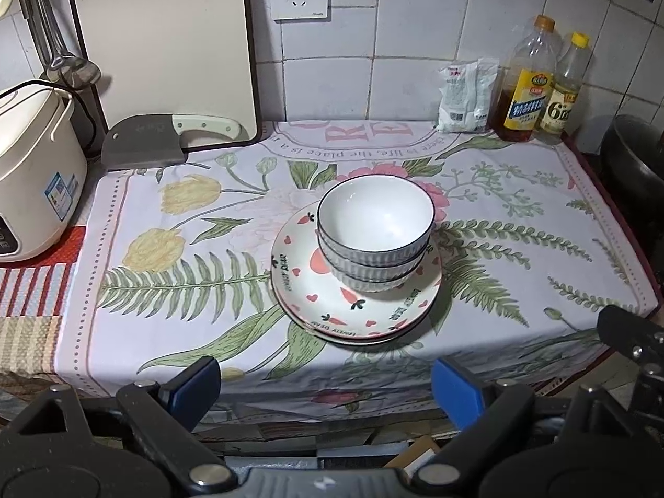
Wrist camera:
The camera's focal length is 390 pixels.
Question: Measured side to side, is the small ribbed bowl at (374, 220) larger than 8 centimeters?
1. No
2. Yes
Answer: 2.

